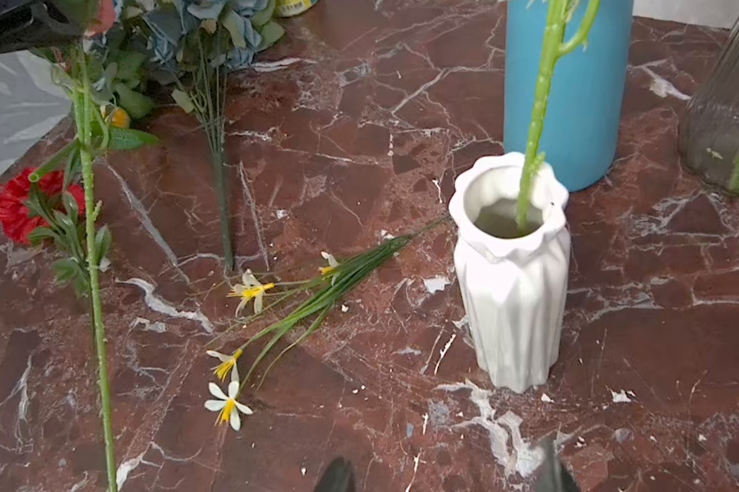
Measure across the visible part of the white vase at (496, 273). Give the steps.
Actual span ≈ 5.4 cm
Opposite edges: (456, 275), (568, 270)
Span in pixels = √((568 − 456)² + (275 − 270)²) = 112 px
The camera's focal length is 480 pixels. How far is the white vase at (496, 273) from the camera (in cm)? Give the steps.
Distance = focal length × actual span ÷ span in pixels = 480 × 5.4 ÷ 112 = 23.1 cm
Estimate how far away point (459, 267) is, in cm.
24.1
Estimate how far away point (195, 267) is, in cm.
44.6
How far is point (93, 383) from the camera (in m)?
0.396
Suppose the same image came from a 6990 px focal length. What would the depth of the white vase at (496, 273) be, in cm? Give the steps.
Distance = focal length × actual span ÷ span in pixels = 6990 × 5.4 ÷ 112 = 337.0 cm
